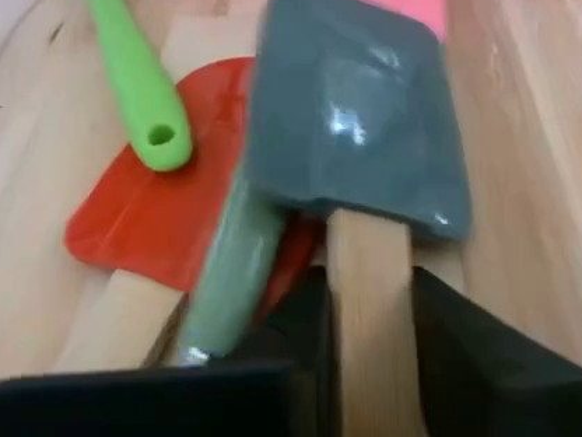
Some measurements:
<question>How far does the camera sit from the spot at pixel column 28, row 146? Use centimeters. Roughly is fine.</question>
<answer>13</answer>
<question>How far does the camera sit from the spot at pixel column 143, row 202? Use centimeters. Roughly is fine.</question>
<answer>11</answer>
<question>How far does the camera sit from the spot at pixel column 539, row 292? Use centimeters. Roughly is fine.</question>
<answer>9</answer>
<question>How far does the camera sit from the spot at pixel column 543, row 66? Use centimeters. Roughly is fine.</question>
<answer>12</answer>
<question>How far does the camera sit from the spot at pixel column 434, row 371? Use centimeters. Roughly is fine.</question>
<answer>8</answer>
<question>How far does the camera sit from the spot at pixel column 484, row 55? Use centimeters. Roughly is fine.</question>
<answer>13</answer>
